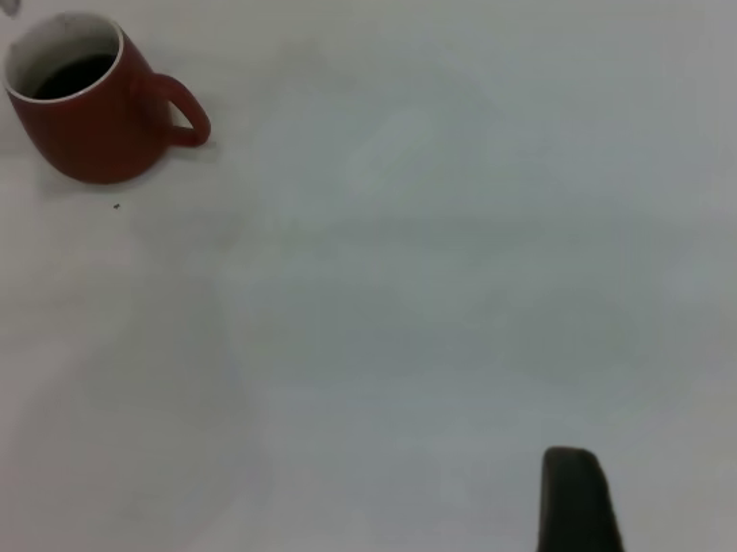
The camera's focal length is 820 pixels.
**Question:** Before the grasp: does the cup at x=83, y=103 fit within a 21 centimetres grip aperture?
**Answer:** Yes

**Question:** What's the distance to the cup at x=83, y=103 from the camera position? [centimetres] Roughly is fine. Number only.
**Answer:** 51

